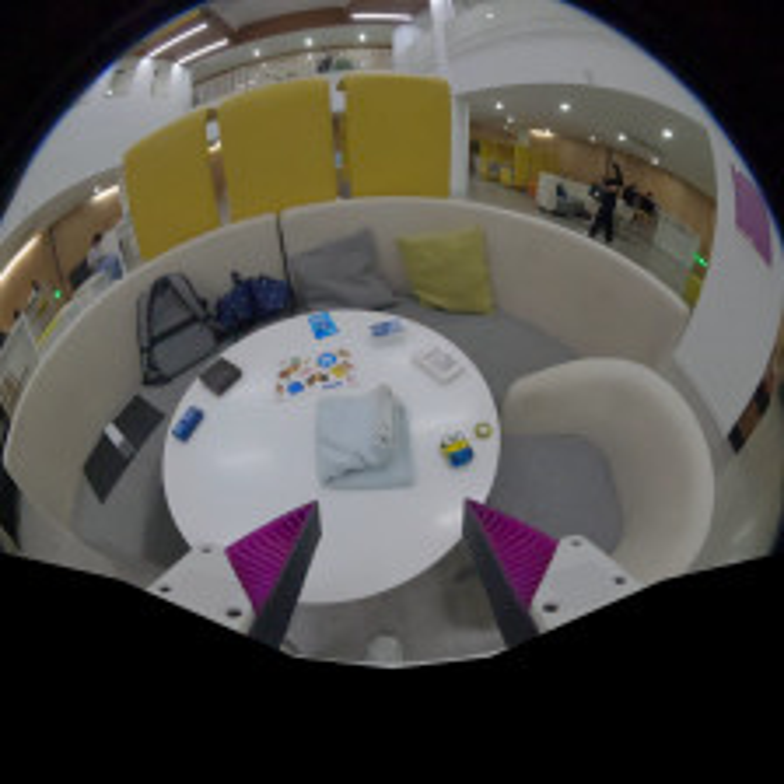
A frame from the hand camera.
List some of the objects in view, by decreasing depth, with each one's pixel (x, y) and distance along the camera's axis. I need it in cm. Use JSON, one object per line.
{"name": "gray pillow", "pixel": [337, 274], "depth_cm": 132.0}
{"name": "yellow pillow", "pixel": [449, 267], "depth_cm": 130.3}
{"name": "gray backpack", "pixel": [176, 330], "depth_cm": 112.0}
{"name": "blue snack packet", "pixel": [323, 323], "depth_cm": 91.8}
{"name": "white box", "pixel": [393, 330], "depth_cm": 82.4}
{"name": "colorful sticker sheet", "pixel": [327, 369], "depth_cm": 77.6}
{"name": "black wallet", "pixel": [222, 372], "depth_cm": 74.8}
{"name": "white box", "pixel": [442, 365], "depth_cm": 74.3}
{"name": "dark blue can", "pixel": [190, 421], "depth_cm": 63.8}
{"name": "light blue folded cloth", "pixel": [362, 442], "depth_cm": 60.8}

